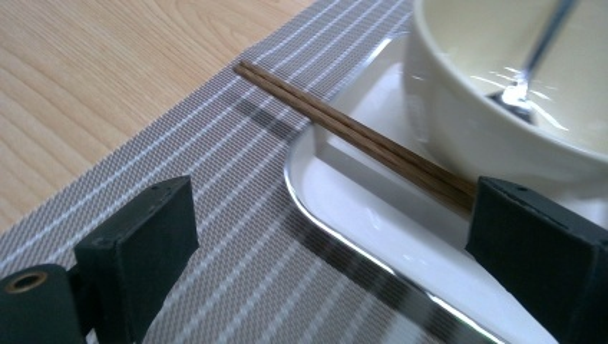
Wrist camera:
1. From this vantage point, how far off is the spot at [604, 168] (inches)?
3.6 inches.
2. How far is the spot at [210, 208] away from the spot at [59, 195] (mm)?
69 millimeters.
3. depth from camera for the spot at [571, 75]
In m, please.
0.163 meters.
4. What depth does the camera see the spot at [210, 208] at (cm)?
14.3 centimeters.
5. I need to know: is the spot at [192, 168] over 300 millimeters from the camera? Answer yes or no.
No.
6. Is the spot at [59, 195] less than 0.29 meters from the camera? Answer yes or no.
Yes.
